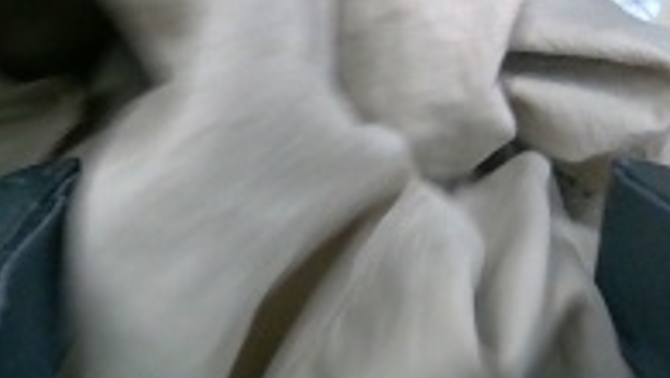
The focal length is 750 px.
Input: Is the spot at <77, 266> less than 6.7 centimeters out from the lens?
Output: No.
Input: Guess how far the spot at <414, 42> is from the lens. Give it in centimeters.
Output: About 14.6 centimeters.
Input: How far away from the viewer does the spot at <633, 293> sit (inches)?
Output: About 4.2 inches.
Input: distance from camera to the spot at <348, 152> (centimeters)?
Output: About 11.6 centimeters.
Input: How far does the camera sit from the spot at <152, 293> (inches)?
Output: About 3.7 inches.
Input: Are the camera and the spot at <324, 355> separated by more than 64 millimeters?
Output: Yes.
